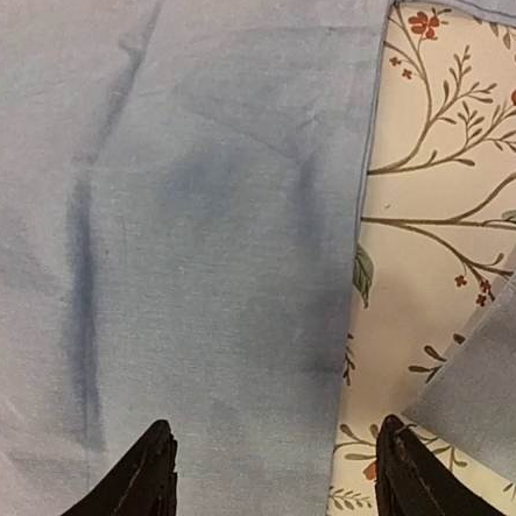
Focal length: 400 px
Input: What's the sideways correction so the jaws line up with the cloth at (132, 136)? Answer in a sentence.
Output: The sideways correction needed to align the end effector with the cloth at (132, 136) is 5.5 centimetres left.
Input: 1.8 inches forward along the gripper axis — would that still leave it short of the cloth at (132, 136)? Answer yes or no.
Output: Yes.
